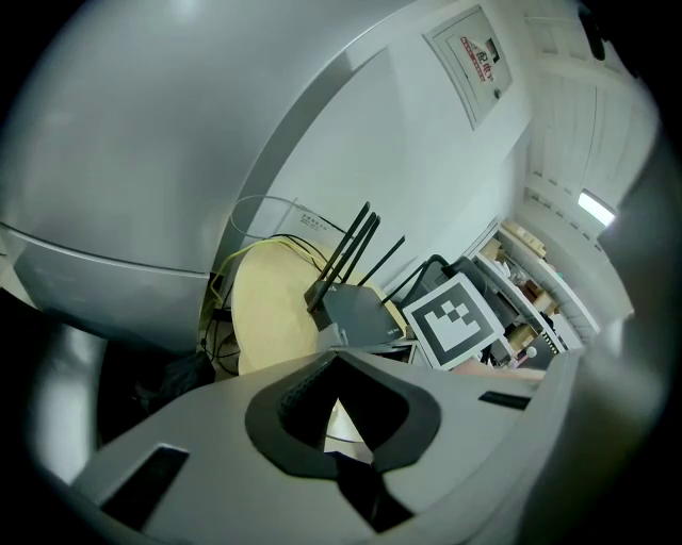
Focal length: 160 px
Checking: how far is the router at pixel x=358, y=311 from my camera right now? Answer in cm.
35.1

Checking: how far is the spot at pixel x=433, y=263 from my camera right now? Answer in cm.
95.0

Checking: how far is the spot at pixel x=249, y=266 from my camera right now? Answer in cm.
29.4

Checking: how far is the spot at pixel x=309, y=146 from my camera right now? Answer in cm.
42.0

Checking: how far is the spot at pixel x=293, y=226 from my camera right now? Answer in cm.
57.4

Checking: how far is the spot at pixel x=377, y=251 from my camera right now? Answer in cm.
83.4

